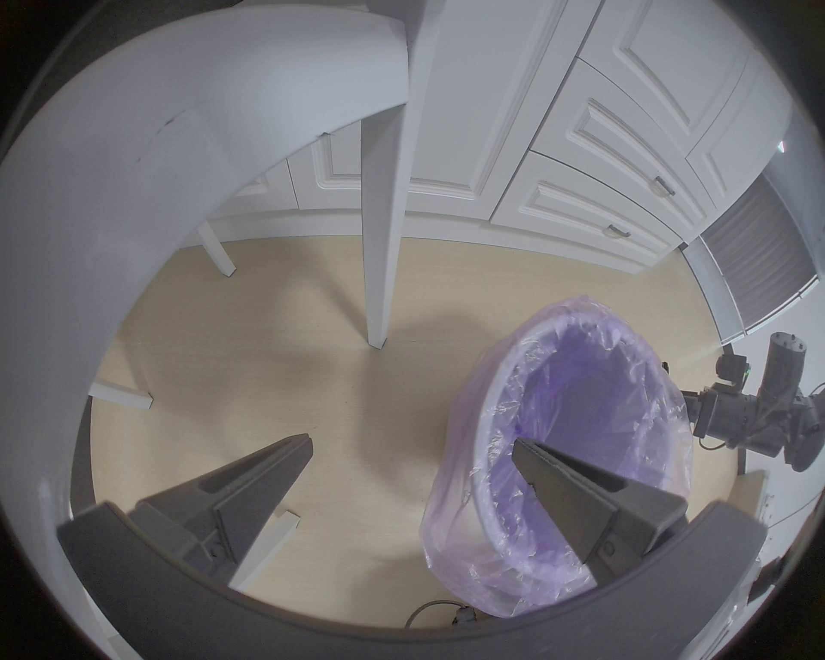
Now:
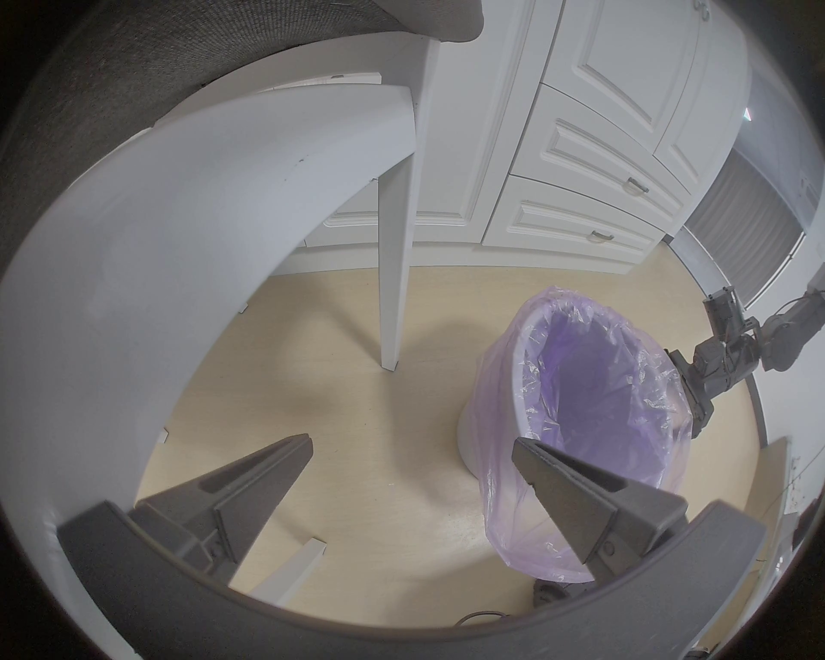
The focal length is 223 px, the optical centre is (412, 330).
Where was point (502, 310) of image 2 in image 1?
[503, 295]
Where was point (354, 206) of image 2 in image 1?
[353, 167]
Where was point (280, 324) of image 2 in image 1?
[267, 290]
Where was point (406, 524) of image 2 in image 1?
[378, 506]
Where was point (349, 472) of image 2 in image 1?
[326, 450]
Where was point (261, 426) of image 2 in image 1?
[242, 397]
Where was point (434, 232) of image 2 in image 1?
[439, 203]
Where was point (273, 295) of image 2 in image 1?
[263, 259]
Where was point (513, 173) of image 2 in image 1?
[534, 149]
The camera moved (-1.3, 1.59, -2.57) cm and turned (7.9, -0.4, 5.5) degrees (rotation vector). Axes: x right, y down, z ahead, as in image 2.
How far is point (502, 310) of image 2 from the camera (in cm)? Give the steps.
Same point in image 1: (503, 295)
Lens distortion: small
With the camera's turn undone = (503, 295) rotated by (-7.9, 0.4, -5.5) degrees = (501, 317)
Disparity in y = 317 - 310 = 7 px, too small to triangulate
Depth by eye ≈ 51.8 cm
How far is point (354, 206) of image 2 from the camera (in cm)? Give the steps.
Same point in image 1: (353, 167)
Lens distortion: too large to triangulate
Depth by eye ≈ 38.1 cm
